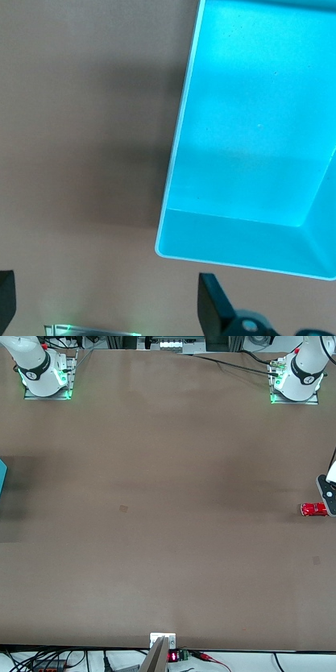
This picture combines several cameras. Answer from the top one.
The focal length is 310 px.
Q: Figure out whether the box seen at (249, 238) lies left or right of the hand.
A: right
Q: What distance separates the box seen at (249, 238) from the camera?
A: 44.6 centimeters
